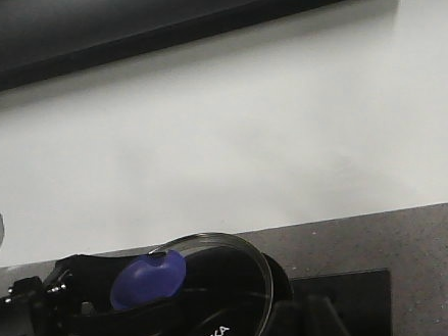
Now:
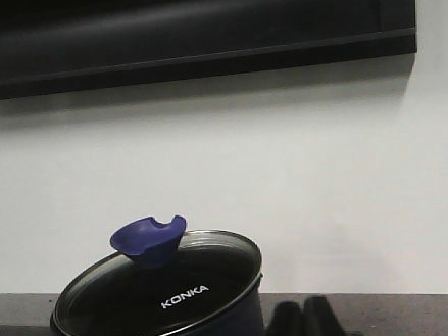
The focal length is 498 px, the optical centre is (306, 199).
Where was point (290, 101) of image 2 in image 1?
[264, 42]
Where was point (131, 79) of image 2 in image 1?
[76, 64]
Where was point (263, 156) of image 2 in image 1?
[249, 105]
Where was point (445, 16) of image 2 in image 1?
out of view
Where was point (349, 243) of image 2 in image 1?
[358, 171]
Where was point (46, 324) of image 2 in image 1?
hidden
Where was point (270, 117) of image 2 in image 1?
[246, 64]
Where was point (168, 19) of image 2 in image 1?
out of view
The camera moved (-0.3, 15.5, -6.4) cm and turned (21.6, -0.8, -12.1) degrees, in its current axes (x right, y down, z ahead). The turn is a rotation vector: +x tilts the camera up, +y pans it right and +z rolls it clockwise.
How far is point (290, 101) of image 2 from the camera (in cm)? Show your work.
In image 1: (264, 42)
Lens distortion: small
Without the rotation = (264, 42) rotated by (-21.6, 0.8, 12.1) degrees = (286, 229)
Disparity in y = 229 - 101 = 128 px
Pixels from centre = 229 - 199 = 30 px
Depth = (focal length · move down - pixels from centre · move ahead) / disparity = (498 · 15.5 - 30 · (-6.4)) / 128 = (7719 - (-192)) / 128 = 7911 / 128 = 61.8 cm
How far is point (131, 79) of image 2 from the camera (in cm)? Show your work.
In image 1: (76, 64)
Lens distortion: small
Without the rotation = (76, 64) rotated by (-21.6, 0.8, 12.1) degrees = (107, 212)
Disparity in y = 212 - 79 = 133 px
Pixels from centre = 212 - 199 = 13 px
Depth = (focal length · move down - pixels from centre · move ahead) / disparity = (498 · 15.5 - 13 · (-6.4)) / 133 = (7719 - (-83.2)) / 133 = 7802.2 / 133 = 58.7 cm
